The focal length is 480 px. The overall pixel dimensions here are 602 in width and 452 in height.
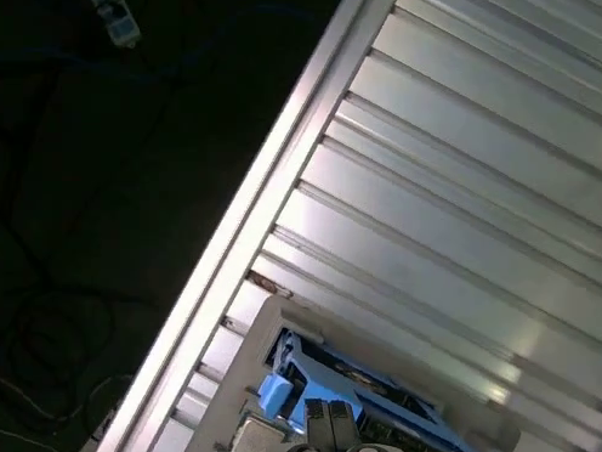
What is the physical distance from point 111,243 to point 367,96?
38.03 inches

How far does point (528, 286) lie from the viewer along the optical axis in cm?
37.0

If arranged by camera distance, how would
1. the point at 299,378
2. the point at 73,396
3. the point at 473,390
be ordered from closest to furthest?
the point at 299,378 < the point at 473,390 < the point at 73,396

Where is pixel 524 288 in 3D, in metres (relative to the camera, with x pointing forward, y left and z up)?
(0.370, -0.173, -0.048)

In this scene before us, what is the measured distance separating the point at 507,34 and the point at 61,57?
1.110 m

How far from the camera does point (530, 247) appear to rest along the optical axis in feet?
1.222

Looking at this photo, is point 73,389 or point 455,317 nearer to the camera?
point 455,317

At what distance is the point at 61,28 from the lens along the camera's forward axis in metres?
1.192

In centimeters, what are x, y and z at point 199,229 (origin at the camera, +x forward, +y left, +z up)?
(118.7, 25.1, -0.8)

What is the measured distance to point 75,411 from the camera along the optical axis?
3.789 feet

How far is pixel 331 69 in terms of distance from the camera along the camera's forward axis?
379 millimetres

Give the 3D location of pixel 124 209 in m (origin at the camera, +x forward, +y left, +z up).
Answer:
(1.185, 0.438, 0.041)

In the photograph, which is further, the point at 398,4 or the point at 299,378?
the point at 398,4

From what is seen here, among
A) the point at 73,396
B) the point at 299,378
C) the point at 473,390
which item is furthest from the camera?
the point at 73,396

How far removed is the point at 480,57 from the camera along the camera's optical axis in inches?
15.07

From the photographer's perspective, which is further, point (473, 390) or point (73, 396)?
point (73, 396)

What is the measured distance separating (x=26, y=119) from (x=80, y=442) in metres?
0.811

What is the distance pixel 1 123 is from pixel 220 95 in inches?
21.53

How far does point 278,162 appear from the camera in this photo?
0.374 metres

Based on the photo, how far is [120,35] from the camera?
3.952 ft

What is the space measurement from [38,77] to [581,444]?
51.93 inches

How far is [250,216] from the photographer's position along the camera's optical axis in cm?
37.0

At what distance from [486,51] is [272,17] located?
967mm
